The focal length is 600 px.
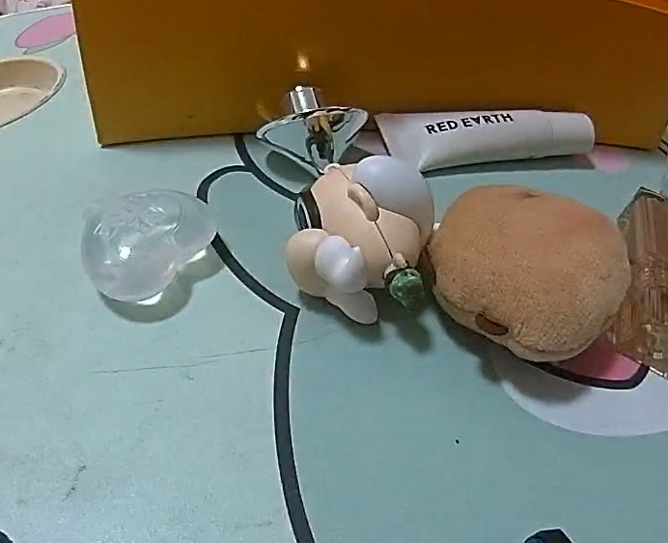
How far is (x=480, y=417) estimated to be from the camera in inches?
5.32

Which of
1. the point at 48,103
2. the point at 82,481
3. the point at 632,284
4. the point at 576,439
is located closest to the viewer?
the point at 82,481

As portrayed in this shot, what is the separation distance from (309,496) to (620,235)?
10.3 cm

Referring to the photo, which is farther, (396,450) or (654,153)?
(654,153)

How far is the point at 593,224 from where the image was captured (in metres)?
0.142

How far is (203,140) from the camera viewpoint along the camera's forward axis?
0.680 feet

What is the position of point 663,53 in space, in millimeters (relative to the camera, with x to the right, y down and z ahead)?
(136, -93, 206)

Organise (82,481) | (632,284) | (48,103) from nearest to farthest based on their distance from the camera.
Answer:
(82,481) → (632,284) → (48,103)

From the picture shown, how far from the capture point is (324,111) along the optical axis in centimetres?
18.9

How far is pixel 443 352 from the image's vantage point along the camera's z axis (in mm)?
148

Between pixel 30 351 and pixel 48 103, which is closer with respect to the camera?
pixel 30 351

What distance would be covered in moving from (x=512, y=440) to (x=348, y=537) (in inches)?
1.82

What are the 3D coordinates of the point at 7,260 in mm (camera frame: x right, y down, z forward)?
(-97, -6, 159)

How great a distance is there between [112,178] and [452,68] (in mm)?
124

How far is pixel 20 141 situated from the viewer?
8.10 inches

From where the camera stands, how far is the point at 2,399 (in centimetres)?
12.5

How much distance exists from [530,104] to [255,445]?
0.168 metres

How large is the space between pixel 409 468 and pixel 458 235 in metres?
0.057

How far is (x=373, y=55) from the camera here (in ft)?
0.637

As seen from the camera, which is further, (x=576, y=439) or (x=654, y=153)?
(x=654, y=153)

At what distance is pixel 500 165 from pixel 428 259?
84 mm

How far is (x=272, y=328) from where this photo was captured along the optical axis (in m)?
0.148

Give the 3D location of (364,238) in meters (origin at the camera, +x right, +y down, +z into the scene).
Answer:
(0.007, -0.008, 0.138)
